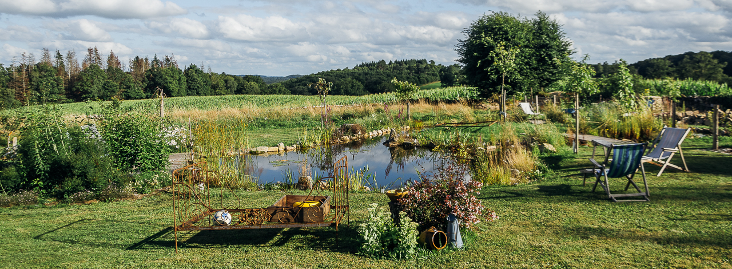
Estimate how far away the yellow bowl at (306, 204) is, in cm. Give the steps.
Endpoints: (293, 204), (321, 203)
Physical size ≈ 30.9 cm
Size in pixels = √((321 - 293)² + (204 - 203)²) = 28 px
Focal length ≈ 390 px
Distance = focal length × physical size / size in pixels = 390 × 30.9 / 28 = 430.4 cm
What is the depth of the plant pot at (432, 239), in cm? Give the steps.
Endpoints: (420, 233), (445, 246)
Physical size ≈ 27.5 cm
Size in pixels = √((445 - 420)² + (246 - 233)²) = 28 px
Distance = focal length × physical size / size in pixels = 390 × 27.5 / 28 = 383.0 cm
